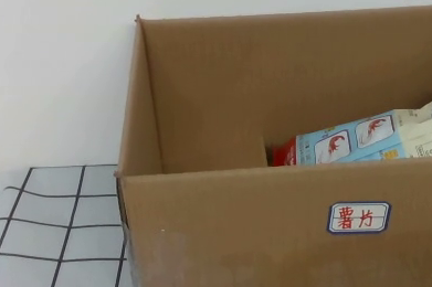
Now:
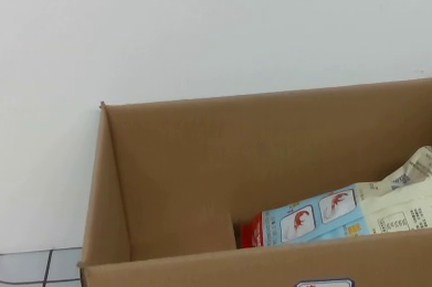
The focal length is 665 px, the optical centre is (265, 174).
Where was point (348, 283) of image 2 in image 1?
[385, 206]
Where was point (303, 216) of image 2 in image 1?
[338, 141]
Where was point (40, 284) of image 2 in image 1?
[73, 198]
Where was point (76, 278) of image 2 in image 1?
[109, 193]
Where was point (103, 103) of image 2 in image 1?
[138, 16]
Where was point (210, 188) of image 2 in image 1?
[244, 110]
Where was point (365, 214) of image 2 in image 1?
[402, 140]
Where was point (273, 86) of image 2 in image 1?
[313, 5]
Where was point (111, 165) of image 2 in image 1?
[145, 80]
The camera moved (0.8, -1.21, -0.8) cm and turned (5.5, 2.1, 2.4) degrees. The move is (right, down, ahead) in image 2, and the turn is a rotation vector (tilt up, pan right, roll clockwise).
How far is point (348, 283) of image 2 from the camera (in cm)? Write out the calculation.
Same point in image 1: (385, 206)
Lens distortion: small
Without the rotation = (385, 206) rotated by (-5.5, -2.1, -2.4) degrees = (364, 265)
Shift in y = 265 - 283 = -18 px
Pixels from centre = 265 - 174 = 91 px
Depth = (focal length * move down - pixels from centre * move ahead) / shift = (665 * (-1.21) - 91 * (-0.8)) / (-18) = (-804.65 - (-72.8)) / (-18) = -731.85 / (-18) = 40.7 cm
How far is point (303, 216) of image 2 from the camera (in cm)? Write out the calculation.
Same point in image 1: (338, 141)
Lens distortion: small
Without the rotation = (338, 141) rotated by (-5.5, -2.1, -2.4) degrees = (313, 202)
Shift in y = 202 - 216 = -14 px
Pixels from centre = 202 - 174 = 28 px
Depth = (focal length * move down - pixels from centre * move ahead) / shift = (665 * (-1.21) - 28 * (-0.8)) / (-14) = (-804.65 - (-22.4)) / (-14) = -782.25 / (-14) = 55.9 cm
